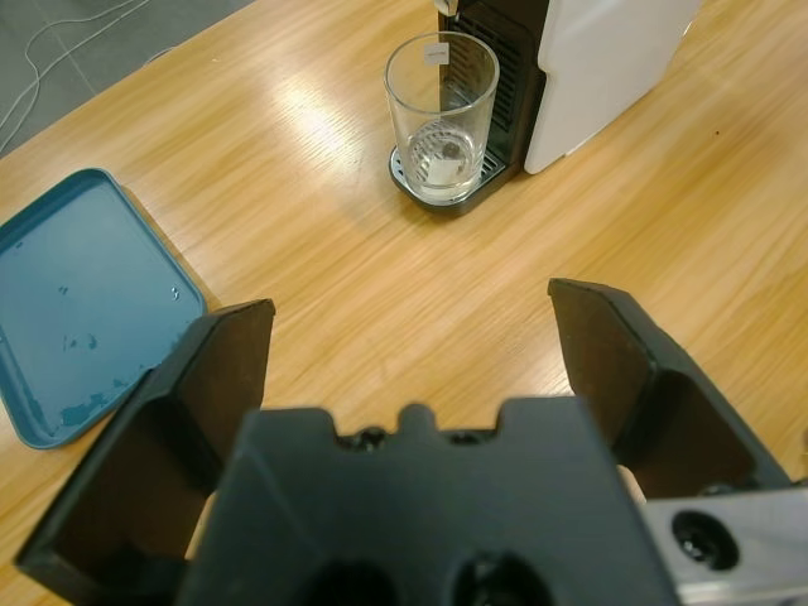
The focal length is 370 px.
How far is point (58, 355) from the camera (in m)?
0.305
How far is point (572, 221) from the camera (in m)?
0.314
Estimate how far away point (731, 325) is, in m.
0.275
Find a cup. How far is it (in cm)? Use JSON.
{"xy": [442, 75], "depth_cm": 27.1}
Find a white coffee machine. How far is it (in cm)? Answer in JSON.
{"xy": [578, 59], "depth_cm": 23.8}
